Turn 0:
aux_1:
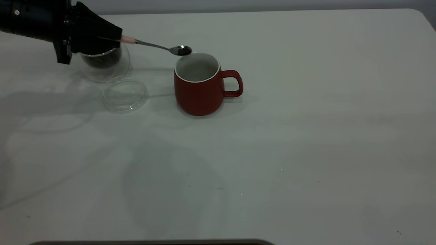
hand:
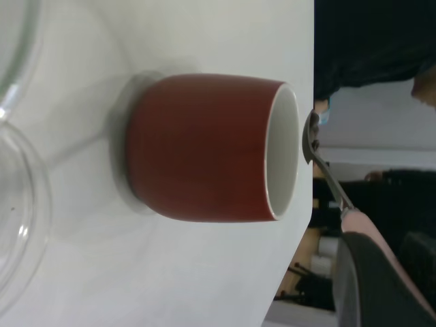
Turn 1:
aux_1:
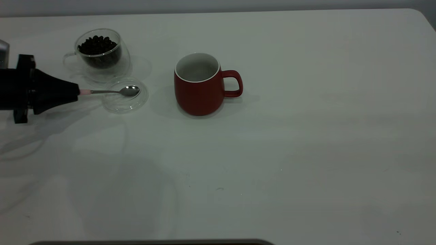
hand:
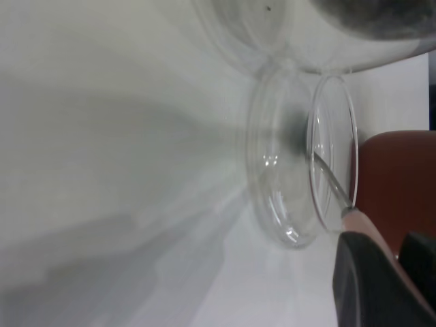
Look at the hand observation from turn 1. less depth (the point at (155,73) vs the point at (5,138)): the point at (5,138)
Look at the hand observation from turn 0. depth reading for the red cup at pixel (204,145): 8.5 in
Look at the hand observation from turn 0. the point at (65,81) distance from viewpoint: 8.1 in
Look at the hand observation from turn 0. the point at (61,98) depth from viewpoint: 8.0 in
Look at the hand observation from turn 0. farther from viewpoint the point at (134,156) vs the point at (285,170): the point at (285,170)
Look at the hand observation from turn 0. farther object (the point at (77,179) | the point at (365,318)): the point at (77,179)
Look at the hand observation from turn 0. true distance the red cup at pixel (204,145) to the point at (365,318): 5.7 in
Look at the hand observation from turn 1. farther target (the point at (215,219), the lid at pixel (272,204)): the lid at pixel (272,204)
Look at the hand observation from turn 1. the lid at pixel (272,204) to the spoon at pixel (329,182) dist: 3.1 in
